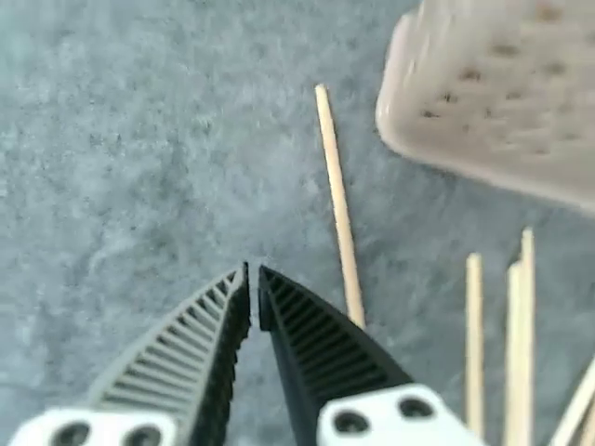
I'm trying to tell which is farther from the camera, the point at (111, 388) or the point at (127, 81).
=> the point at (127, 81)
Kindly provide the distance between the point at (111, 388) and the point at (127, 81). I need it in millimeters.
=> 153 mm
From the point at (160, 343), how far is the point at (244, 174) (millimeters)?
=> 106 mm
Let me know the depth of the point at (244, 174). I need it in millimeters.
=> 190 mm
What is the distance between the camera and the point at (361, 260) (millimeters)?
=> 187 mm
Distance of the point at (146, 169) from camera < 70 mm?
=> no
